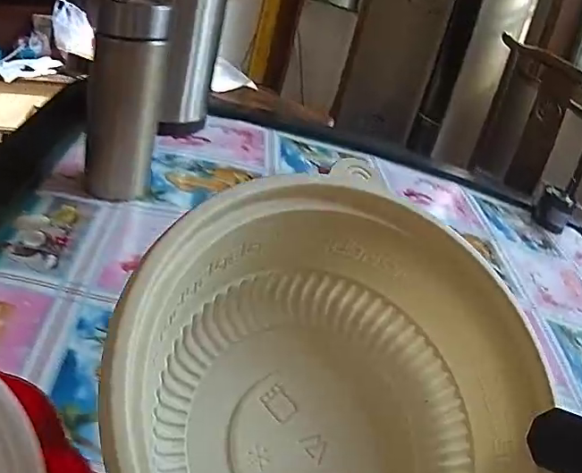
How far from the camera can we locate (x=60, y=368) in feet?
0.987

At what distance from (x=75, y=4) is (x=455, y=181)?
2096mm

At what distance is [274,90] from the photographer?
8.199 feet

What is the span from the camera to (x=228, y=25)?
2.413 m

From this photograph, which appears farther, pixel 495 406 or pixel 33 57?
pixel 33 57

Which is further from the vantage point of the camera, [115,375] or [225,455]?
[225,455]

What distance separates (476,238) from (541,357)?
51.6 cm

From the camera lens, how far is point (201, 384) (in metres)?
0.155

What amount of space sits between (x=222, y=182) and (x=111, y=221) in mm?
150

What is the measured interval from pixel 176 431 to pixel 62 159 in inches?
18.19

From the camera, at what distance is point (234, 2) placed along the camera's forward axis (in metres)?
2.350

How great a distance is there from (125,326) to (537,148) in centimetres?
190.6

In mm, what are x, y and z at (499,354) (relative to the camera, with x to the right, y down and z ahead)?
(72, 36, 177)

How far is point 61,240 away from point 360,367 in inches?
12.21

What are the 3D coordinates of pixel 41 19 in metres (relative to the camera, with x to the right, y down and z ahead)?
(-1.042, -1.045, 2.198)

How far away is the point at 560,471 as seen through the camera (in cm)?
14.6

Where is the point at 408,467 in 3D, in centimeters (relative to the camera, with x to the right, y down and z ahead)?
(4.1, 7.2, 16.8)

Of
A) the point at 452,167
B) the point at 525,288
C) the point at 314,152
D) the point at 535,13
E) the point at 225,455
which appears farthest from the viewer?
the point at 535,13

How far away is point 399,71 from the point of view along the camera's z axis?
2.415m

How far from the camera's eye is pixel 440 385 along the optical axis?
0.180 meters

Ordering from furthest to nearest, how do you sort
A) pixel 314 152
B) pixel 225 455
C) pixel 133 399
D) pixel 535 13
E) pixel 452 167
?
1. pixel 535 13
2. pixel 452 167
3. pixel 314 152
4. pixel 225 455
5. pixel 133 399

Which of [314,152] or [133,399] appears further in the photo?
[314,152]

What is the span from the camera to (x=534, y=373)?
0.169m
